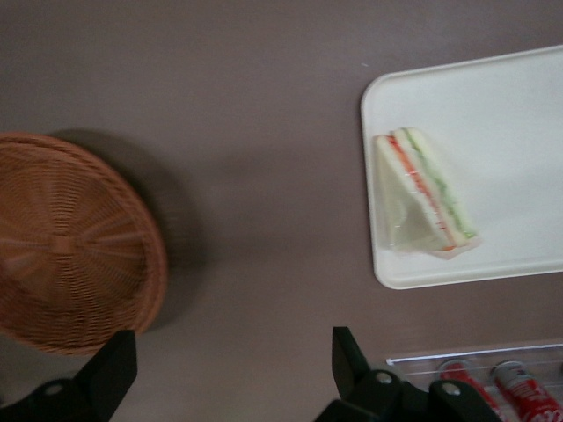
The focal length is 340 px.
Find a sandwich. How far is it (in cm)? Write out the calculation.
Location: (427, 219)
Edges: (414, 129), (435, 251)
Apparent size = sqrt((435 - 414)**2 + (251 - 129)**2) = 124 px
Actual size ~ 14.8 cm
Distance = focal length * actual size / apparent size = 340 * 14.8 / 124 = 40.6 cm
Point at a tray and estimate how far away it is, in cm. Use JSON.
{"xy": [489, 113], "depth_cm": 38.3}
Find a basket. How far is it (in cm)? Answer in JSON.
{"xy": [84, 272], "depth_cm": 46.0}
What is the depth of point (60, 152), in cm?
36.2
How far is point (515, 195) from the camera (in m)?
0.411
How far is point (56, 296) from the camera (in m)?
0.474
